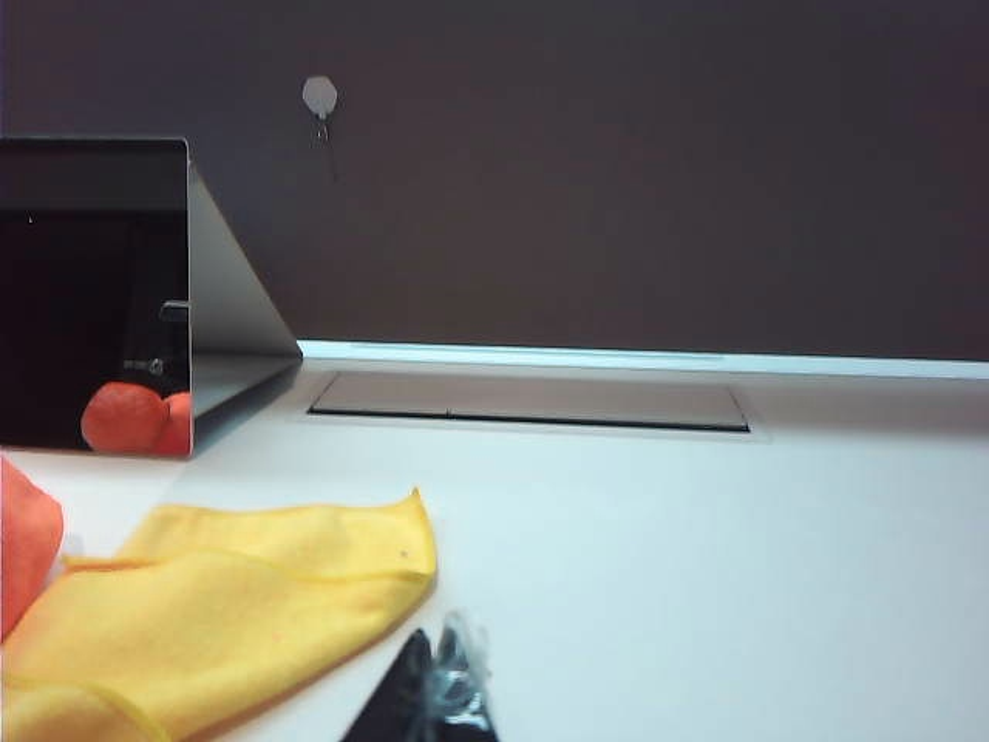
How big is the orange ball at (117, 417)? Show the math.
Real span ≈ 6.7 cm
Endpoints: (82, 417), (167, 417)
Apparent span = 167 - 82 = 85 px
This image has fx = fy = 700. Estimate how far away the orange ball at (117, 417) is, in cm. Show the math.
Depth = focal length · real span / apparent span = 700 · 6.7 / 85 = 55.2 cm
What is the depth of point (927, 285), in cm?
64.9
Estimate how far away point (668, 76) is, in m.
0.599
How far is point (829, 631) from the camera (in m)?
0.362
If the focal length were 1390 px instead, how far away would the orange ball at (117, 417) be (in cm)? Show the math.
Depth = focal length · real span / apparent span = 1390 · 6.7 / 85 = 109.6 cm
